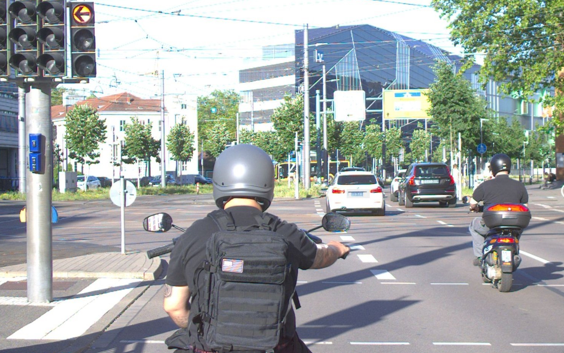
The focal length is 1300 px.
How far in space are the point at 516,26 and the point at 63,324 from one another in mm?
58557

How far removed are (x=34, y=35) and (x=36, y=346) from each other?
13.5ft

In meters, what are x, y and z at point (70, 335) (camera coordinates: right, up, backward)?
(-1.87, -1.40, -11.52)

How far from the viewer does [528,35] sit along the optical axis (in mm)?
69183

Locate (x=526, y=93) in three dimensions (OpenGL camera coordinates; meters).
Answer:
(13.13, 4.45, -69.91)

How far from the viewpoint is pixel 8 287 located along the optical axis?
15.9m

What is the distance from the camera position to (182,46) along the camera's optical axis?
47.6 metres

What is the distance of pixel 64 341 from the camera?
11.2 meters

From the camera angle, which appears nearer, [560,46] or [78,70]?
[78,70]

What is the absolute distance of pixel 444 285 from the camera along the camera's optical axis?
56.0 ft

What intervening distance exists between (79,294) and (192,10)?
60.3 feet

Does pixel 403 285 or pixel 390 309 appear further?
pixel 403 285

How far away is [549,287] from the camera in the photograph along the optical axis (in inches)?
669

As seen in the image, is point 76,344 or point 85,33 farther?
point 85,33

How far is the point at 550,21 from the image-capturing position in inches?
2569

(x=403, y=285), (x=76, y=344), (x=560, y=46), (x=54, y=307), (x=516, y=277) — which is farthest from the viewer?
(x=560, y=46)

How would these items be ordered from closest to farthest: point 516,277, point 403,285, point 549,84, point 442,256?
point 516,277, point 403,285, point 442,256, point 549,84

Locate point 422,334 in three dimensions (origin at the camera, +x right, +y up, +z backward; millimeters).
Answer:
(1303, -1457, -12038)

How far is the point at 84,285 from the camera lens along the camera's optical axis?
16.3 m

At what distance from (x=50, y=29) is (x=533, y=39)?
5644 centimetres

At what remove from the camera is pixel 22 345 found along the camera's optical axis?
1087 centimetres

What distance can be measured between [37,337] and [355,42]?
32921 mm

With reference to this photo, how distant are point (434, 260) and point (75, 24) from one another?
29.7ft
